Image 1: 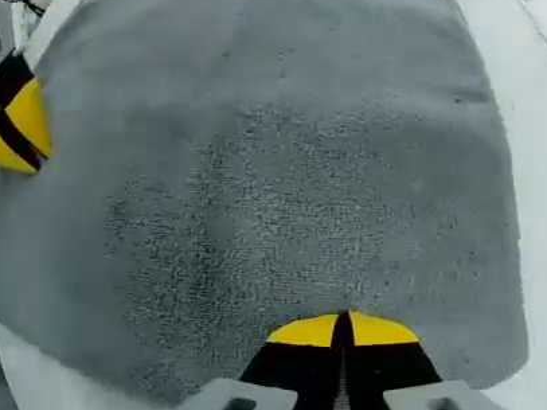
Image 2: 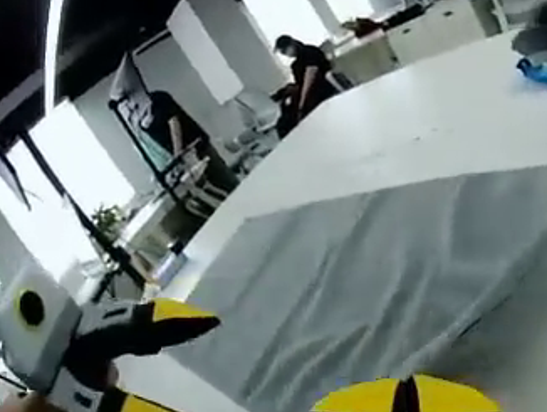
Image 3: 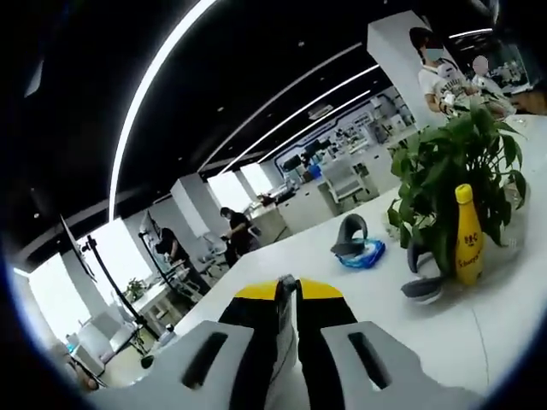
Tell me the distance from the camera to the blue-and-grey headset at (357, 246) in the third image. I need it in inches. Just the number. 19.4
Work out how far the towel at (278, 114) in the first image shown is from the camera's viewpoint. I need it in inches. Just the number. 5.4
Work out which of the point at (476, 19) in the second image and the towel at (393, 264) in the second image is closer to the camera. towel at (393, 264) in the second image
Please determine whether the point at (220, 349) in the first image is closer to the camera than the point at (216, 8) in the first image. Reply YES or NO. YES
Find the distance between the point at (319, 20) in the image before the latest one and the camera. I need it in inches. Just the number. 218.4
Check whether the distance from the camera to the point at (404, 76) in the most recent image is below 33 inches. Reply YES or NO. NO
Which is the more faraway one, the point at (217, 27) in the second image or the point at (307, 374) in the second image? point at (217, 27) in the second image
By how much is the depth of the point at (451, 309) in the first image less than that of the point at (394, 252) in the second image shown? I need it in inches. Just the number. 9.7
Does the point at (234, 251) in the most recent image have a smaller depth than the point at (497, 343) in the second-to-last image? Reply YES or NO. NO
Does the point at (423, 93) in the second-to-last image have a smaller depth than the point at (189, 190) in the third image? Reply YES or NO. YES
